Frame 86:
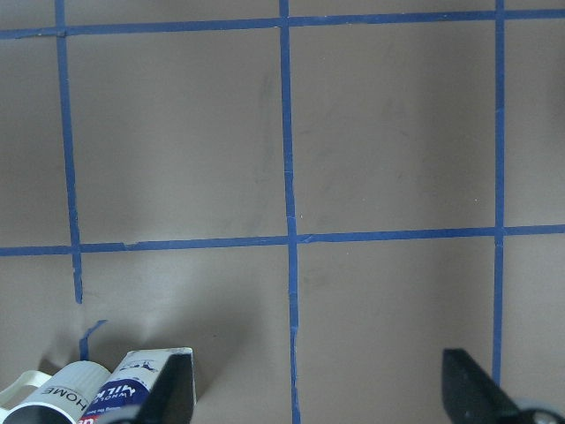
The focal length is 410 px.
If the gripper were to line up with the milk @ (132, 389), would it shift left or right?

Left

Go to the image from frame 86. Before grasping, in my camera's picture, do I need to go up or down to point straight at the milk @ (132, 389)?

Down

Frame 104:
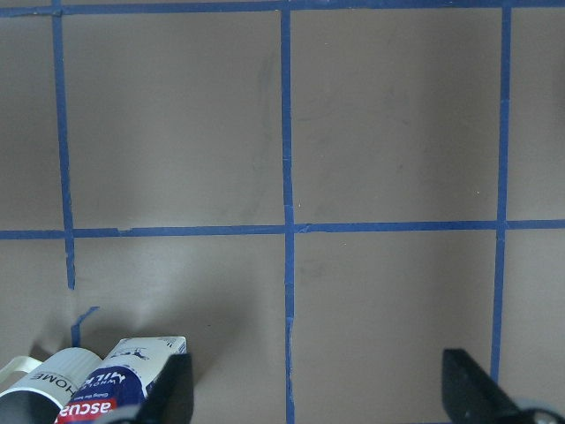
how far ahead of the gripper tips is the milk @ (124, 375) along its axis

20.4 centimeters

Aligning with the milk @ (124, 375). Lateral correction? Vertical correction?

Left 15.9 centimeters, down 11.6 centimeters

